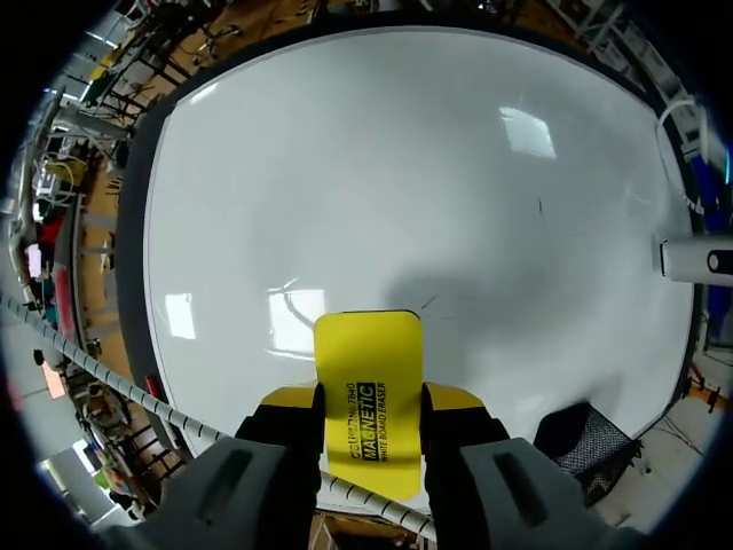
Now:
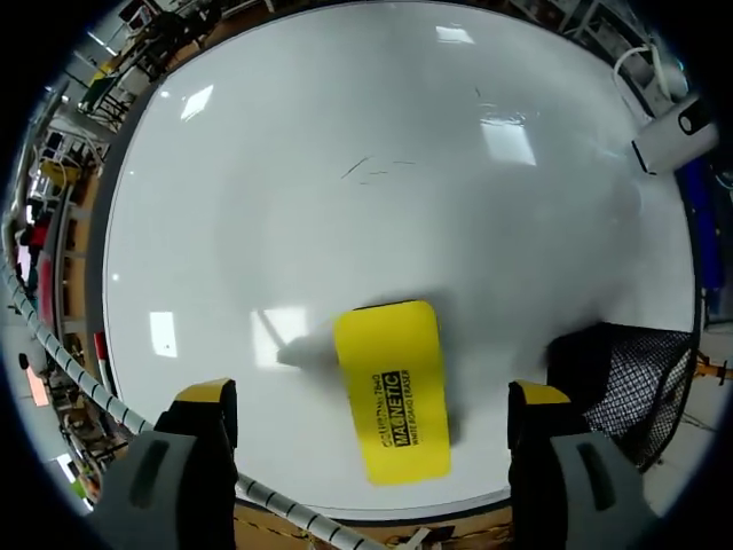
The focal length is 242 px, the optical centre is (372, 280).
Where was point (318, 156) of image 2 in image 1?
[394, 289]
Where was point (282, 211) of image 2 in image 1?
hidden
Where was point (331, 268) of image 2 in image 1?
hidden
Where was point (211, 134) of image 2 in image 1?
[261, 224]
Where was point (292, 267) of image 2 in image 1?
hidden
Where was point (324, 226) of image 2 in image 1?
hidden
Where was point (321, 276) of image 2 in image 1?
hidden
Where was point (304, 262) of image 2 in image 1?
hidden
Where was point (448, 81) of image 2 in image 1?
[517, 193]
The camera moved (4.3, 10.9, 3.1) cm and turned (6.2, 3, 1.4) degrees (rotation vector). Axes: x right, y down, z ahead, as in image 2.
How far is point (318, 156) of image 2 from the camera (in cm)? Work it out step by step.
In image 1: (394, 289)
Lens distortion: too large to triangulate
Estimated depth ≈ 14.5 cm
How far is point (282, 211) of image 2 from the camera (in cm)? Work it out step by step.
In image 1: hidden, so can't triangulate
Estimated depth ≈ 14.4 cm
